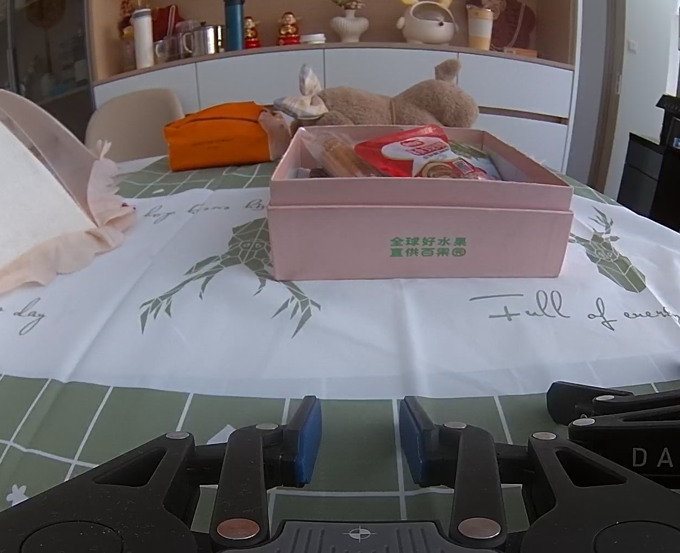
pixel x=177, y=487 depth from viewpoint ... 71 millimeters
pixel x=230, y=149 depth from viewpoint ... 513 millimeters
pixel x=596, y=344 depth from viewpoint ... 202 millimeters
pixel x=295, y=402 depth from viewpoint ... 177 millimeters
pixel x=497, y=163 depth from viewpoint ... 370 millimeters
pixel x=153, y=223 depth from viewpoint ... 373 millimeters
